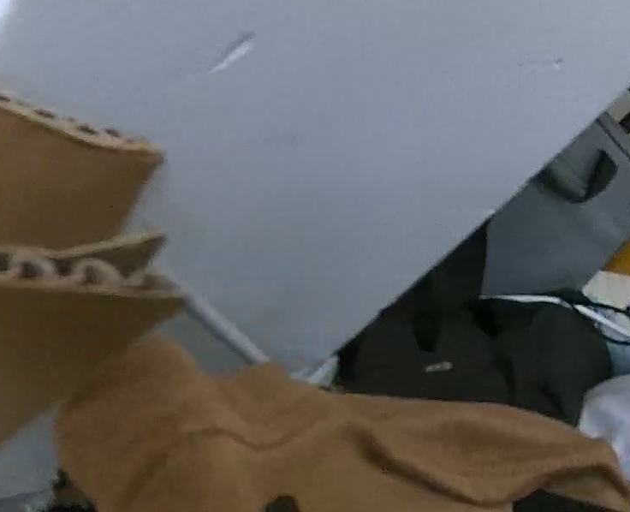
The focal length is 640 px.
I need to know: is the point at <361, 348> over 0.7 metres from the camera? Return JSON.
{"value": false}
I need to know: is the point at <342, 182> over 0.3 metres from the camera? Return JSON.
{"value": false}
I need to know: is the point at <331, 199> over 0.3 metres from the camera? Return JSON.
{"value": false}
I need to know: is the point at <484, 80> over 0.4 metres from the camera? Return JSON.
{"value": false}
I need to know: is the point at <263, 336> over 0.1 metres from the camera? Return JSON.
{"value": true}
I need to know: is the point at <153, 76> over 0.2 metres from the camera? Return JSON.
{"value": false}
